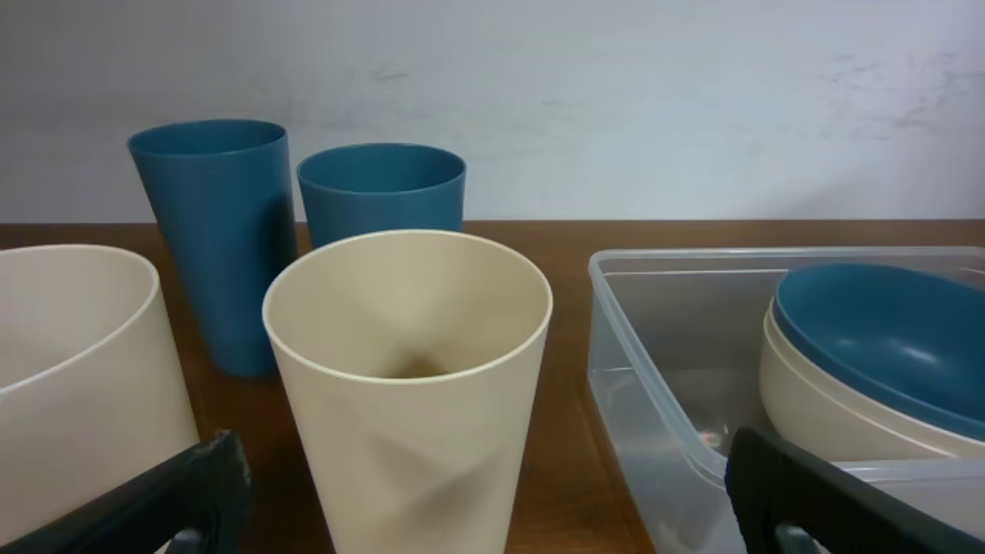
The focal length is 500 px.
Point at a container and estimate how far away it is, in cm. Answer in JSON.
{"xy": [682, 299], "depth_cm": 35.6}
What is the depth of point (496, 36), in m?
0.537
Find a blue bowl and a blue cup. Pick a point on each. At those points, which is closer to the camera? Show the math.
Blue bowl: pixel (884, 322), depth ≈ 35.8 cm
Blue cup: pixel (213, 170), depth ≈ 27.9 cm
Compare the depths: 27.9 < 35.8
Closer: blue cup
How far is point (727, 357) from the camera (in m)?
0.389
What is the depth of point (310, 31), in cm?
51.5
